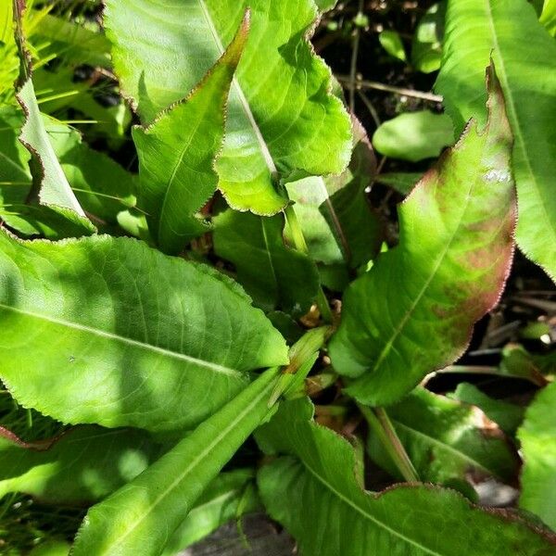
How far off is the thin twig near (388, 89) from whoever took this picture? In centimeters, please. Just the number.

53.3

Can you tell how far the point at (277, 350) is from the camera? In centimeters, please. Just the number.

38.9

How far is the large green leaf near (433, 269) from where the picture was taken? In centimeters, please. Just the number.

37.8

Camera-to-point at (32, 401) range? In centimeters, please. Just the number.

35.3

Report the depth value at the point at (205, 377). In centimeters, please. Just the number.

38.9

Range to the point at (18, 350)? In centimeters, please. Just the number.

34.6

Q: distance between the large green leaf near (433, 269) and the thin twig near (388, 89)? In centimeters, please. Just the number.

18.3

